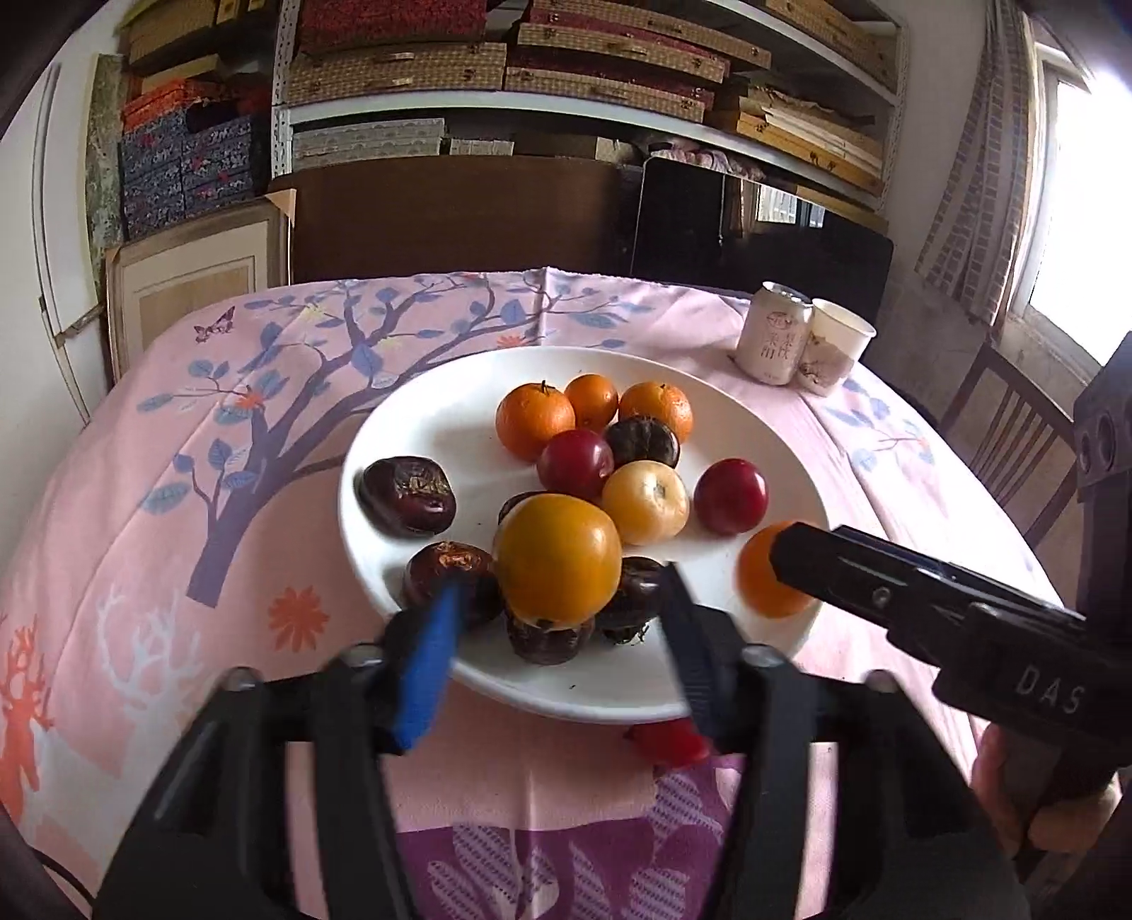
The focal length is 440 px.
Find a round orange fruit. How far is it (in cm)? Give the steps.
Position in the image: (662, 400)
Edge pixels: (624, 393), (693, 420)
Size in pixels = √((693 − 624)² + (420 − 393)²) = 74 px
True size ≈ 4.6 cm
Distance = focal length × true size / size in pixels = 440 × 4.6 / 74 = 27.4 cm
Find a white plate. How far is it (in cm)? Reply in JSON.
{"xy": [442, 417], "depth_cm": 25.9}
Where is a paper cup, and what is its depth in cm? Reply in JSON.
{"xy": [839, 333], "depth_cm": 33.7}
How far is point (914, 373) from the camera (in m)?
1.12
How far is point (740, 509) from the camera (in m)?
0.21
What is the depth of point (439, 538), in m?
0.20
